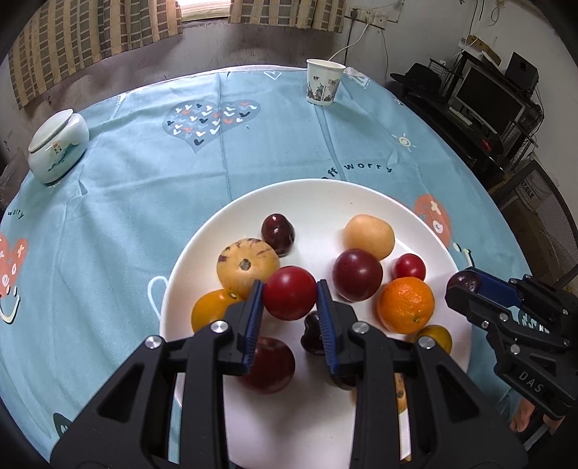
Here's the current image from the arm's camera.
The segment joining the red tomato at pixel [289, 293] and pixel [346, 389] has a length of 9 cm.
As far as I can tell, the white plate at pixel [317, 197] is 20 cm from the camera.
Pixel [288, 356] and the white plate at pixel [317, 197] sit about 14 cm from each other.
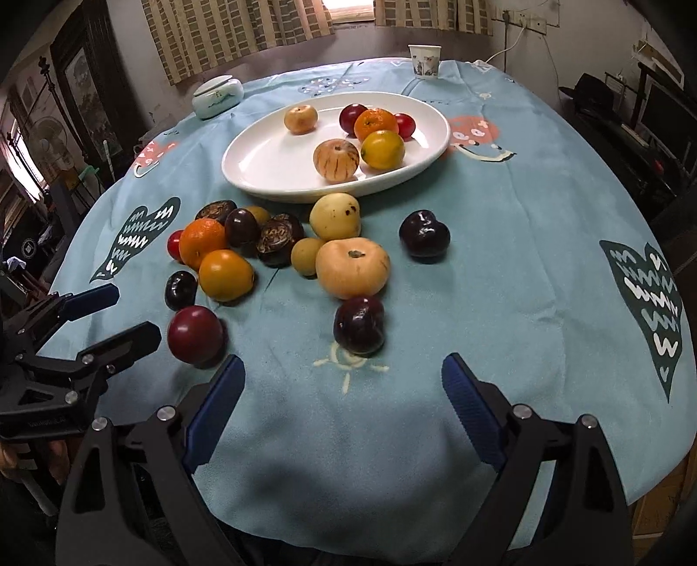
The segment joining the white plate at pixel [266, 166] and the red plum at pixel [195, 333] has a length of 22 cm.
As far as I can tell, the red plum at pixel [195, 333] is 14 cm from the camera.
Pixel [256, 79] and the dark plum at pixel [360, 325] sit about 141 cm from each other.
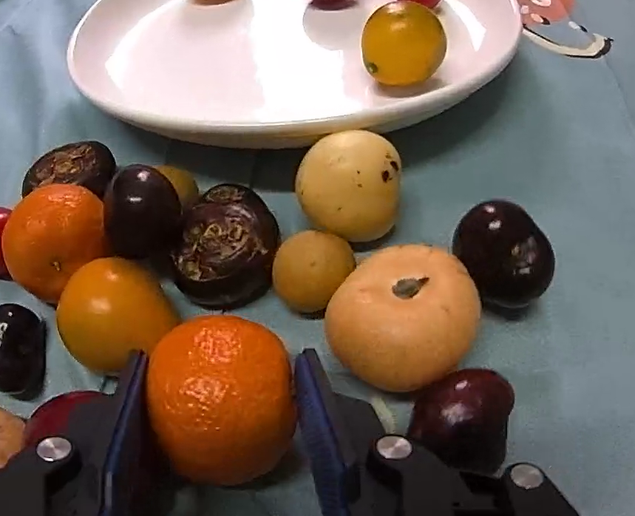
The segment joining the white oval plate at pixel [233, 98] and pixel [319, 276] has a length of 11 cm.
As far as I can tell, pixel [143, 214] is 14 cm from the camera.
Pixel [79, 290] and pixel [143, 214] sit about 3 cm from each other.
